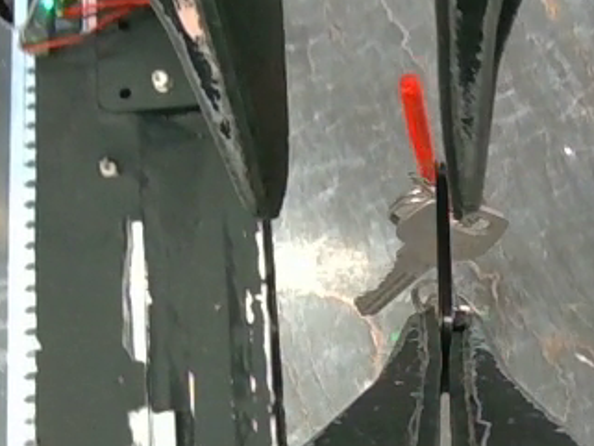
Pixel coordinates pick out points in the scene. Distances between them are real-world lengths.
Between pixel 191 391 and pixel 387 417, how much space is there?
324 millimetres

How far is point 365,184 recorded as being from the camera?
0.422 meters

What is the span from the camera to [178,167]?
1.434ft

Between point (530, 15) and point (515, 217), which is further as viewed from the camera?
point (530, 15)

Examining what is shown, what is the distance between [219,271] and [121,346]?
5.9cm

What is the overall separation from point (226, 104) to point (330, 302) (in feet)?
0.928

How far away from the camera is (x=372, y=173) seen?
0.423 m

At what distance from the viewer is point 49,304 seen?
426mm

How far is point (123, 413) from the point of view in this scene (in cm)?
40.7

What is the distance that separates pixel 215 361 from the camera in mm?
408

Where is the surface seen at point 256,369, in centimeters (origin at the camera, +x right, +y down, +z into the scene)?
(-1.8, 7.2, 40.5)

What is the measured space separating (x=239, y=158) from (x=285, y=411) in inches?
10.94

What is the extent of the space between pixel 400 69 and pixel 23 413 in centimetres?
25.7

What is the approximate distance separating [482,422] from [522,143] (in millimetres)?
347

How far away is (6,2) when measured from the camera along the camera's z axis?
0.479m

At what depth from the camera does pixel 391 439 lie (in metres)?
0.086

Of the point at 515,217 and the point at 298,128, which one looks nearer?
the point at 515,217

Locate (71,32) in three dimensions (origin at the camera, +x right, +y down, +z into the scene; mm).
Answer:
(-117, -101, 460)

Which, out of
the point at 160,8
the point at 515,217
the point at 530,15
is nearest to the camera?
the point at 160,8

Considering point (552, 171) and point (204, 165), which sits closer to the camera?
point (552, 171)

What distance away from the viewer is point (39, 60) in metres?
0.463

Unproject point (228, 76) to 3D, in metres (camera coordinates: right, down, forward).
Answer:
(-0.010, -0.023, 0.131)

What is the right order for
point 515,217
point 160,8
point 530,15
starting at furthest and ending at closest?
point 530,15, point 515,217, point 160,8
